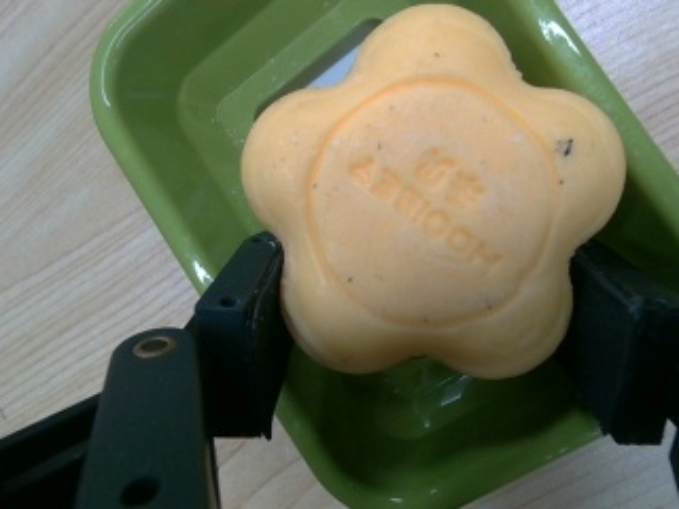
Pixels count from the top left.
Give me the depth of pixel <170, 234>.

9.7 centimetres

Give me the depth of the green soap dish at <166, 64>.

10.7 centimetres

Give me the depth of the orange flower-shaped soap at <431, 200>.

6.3 centimetres

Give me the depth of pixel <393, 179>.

6.3 centimetres

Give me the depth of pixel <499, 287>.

6.4 centimetres

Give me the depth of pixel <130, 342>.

6.9 centimetres

